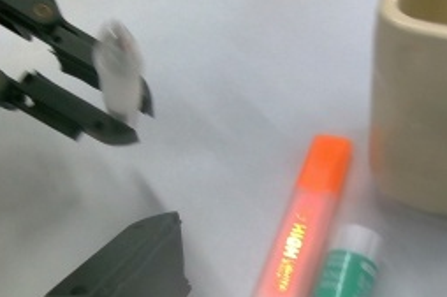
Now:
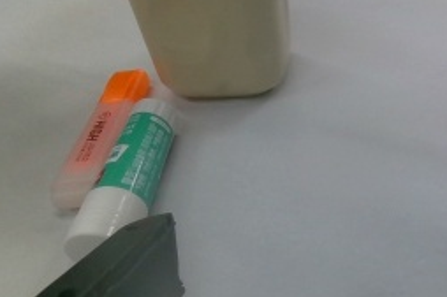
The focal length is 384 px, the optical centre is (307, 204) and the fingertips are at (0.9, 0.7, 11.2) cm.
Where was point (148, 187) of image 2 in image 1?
out of view
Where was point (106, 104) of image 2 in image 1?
[306, 194]
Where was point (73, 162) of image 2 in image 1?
[266, 290]
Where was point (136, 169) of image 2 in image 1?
out of view
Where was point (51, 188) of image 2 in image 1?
out of view
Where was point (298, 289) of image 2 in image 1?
out of view
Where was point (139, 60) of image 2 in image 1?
[353, 110]
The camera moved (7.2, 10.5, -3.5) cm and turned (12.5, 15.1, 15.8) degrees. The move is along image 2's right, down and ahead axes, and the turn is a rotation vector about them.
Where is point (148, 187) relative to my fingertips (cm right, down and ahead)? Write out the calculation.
In image 1: out of view, so can't triangulate
Depth by eye ≈ 17.2 cm
Right of the camera = (x - centre x) · depth / focal length = (148 - 307) · 17.2 / 384 = -7.1 cm
Down from the camera = (y - centre y) · depth / focal length = (187 - 204) · 17.2 / 384 = -0.8 cm
Offset = (right, down, depth) - fingertips = (-7.1, -0.8, 17.2) - (0.9, 0.7, 11.2) = (-8.0, -1.5, 6.0) cm
Would the fingertips close on that exact spot? no
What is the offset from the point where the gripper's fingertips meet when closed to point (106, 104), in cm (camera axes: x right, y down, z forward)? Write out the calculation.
In image 1: (306, 194)
Lens distortion: small
Corrected for the turn = (306, 194) rotated by (-12.5, -15.1, -15.8) degrees = (211, 295)
Disparity in y = 295 - 104 = 191 px
Pixels from centre = 295 - 204 = 91 px
Depth = (focal length · move down - pixels from centre · move ahead) / disparity = (384 · 10.5 - 91 · (-3.5)) / 191 = (4032 - (-318.5)) / 191 = 4350.5 / 191 = 22.8 cm
Right of the camera = (x - centre x) · depth / focal length = (106 - 307) · 22.8 / 384 = -11.9 cm
Down from the camera = (y - centre y) · depth / focal length = (104 - 204) · 22.8 / 384 = -5.9 cm
Offset = (right, down, depth) - fingertips = (-11.9, -5.9, 22.8) - (0.9, 0.7, 11.2) = (-12.8, -6.6, 11.6) cm
Would the fingertips close on that exact spot? no
